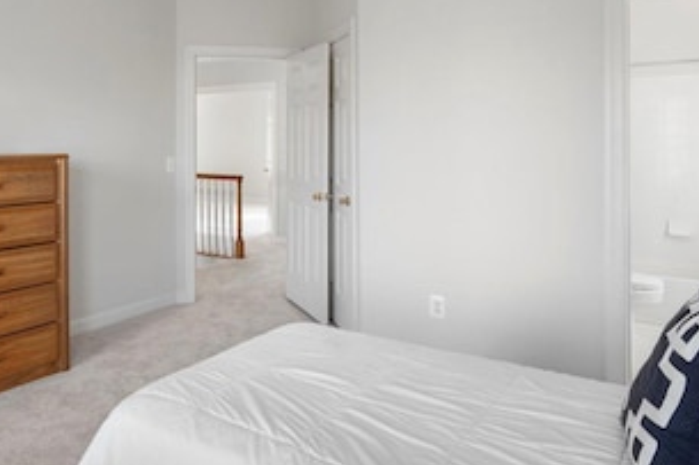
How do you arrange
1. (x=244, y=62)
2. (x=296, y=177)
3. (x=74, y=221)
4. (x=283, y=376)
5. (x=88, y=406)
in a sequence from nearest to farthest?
(x=283, y=376) < (x=88, y=406) < (x=74, y=221) < (x=296, y=177) < (x=244, y=62)

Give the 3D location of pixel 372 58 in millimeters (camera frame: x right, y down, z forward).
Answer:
(114, -1002, 3218)

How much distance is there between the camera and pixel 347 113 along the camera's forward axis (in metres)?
3.52

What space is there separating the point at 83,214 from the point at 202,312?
1.14 meters

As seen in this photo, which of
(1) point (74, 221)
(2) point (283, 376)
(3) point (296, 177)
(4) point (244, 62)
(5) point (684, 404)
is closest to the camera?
(5) point (684, 404)

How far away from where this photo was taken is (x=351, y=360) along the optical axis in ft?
6.31

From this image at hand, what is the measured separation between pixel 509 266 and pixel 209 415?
1938 millimetres

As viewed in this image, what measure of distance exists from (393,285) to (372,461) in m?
2.00

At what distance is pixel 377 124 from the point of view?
129 inches

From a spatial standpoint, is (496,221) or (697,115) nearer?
(496,221)

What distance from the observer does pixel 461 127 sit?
9.98ft

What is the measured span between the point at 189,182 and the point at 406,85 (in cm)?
196

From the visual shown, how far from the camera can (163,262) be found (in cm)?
426

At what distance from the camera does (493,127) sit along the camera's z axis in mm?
2977

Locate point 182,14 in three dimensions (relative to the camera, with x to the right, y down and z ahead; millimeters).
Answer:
(-1271, -1652, 4047)

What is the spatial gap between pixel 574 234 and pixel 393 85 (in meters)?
1.17

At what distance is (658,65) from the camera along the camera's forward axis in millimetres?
4880

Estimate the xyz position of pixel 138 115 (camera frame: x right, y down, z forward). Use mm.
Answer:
(-1506, -837, 3858)

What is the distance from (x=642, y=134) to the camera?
5.10 m

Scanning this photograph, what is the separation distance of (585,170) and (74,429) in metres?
2.54

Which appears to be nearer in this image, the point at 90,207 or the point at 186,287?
the point at 90,207

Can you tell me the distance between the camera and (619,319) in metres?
2.84

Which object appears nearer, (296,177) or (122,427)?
(122,427)
